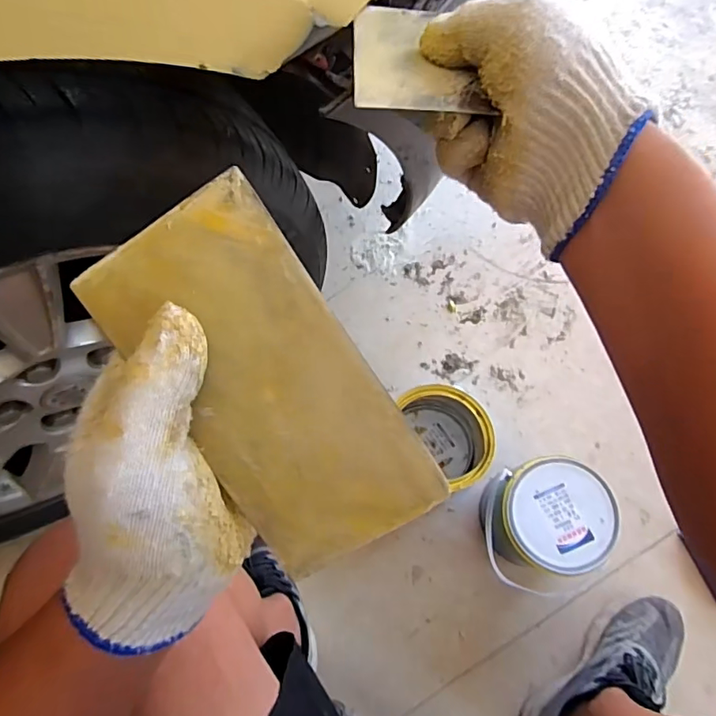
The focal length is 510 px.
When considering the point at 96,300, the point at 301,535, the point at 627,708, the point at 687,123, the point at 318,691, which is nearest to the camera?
the point at 96,300

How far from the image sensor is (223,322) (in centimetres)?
20.4

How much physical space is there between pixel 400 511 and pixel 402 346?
27.54 inches

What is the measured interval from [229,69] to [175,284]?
6.21 inches

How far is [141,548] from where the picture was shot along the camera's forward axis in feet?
0.63

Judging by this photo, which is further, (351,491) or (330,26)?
(330,26)

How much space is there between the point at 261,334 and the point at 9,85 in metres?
0.24

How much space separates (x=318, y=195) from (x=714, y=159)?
789 millimetres

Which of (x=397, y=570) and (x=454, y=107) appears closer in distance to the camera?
(x=454, y=107)

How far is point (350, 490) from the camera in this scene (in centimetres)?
22.0

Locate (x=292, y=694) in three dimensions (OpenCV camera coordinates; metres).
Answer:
(-0.057, 0.291, 0.443)

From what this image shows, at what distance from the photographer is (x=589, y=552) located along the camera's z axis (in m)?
0.66

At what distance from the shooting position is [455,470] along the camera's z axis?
0.82m

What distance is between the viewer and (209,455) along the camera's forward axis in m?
0.22

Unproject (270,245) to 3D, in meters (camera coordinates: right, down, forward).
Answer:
(-0.034, -0.043, 0.197)

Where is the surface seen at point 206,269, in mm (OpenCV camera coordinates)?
(-59, -35, 199)

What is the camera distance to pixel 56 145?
1.033 ft

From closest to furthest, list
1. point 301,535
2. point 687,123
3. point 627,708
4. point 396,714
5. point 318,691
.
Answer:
point 301,535
point 318,691
point 627,708
point 396,714
point 687,123

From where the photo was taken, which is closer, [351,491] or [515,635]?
[351,491]

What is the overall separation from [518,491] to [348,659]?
359mm

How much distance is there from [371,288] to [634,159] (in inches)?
28.83

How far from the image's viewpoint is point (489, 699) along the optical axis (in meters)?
0.76

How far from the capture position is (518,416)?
0.87 m
